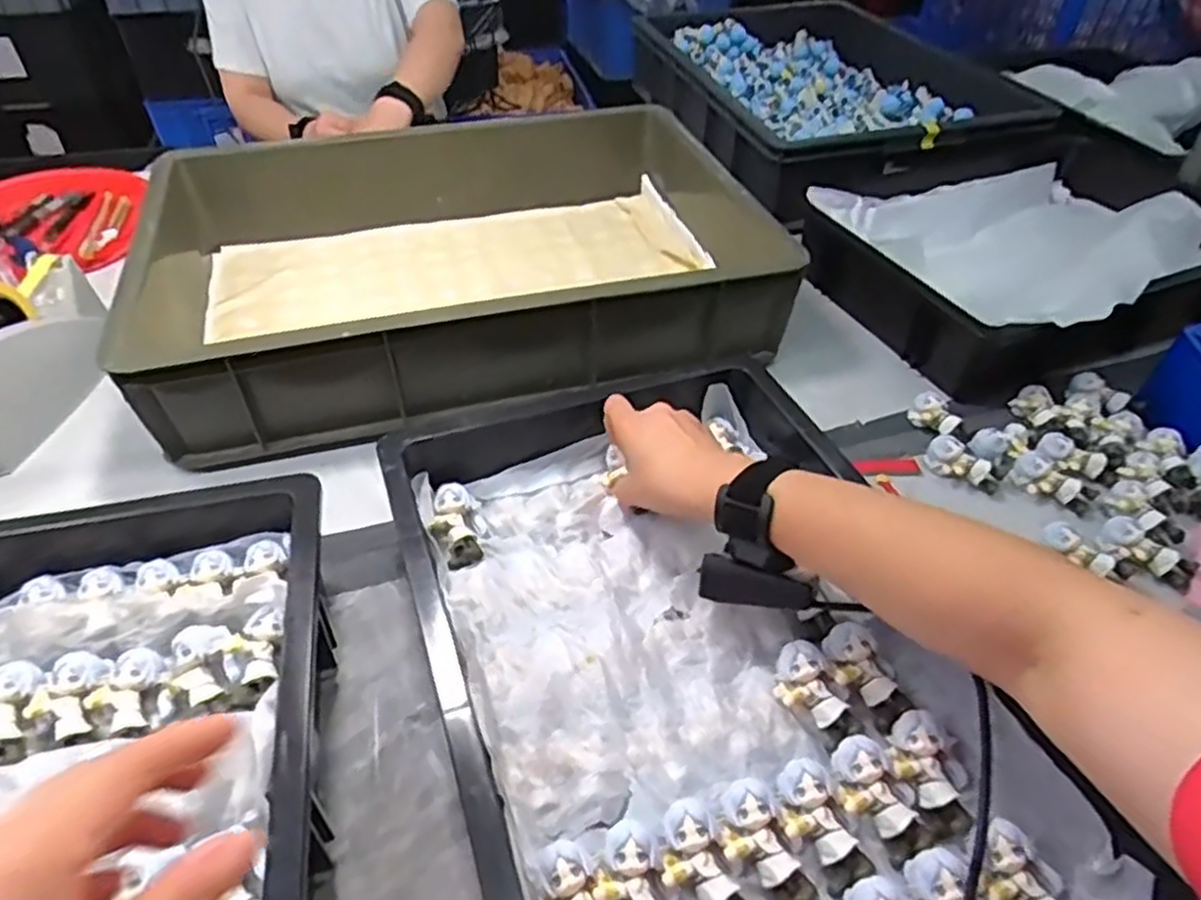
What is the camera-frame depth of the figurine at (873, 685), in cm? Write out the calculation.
Edges: (830, 630), (891, 731)
Actual size across the line of sight ≈ 7.6 cm
Size in the image = √((891 - 830)² + (731 - 630)²) = 118 px
Focal length ≈ 740 px
Depth = focal length × actual size / size in the image = 740 × 7.6 / 118 = 47.7 cm
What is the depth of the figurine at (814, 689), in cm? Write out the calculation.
Edges: (781, 650), (842, 739)
Actual size across the line of sight ≈ 6.8 cm
Size in the image = √((842 - 781)² + (739 - 650)²) = 108 px
Depth = focal length × actual size / size in the image = 740 × 6.8 / 108 = 46.6 cm
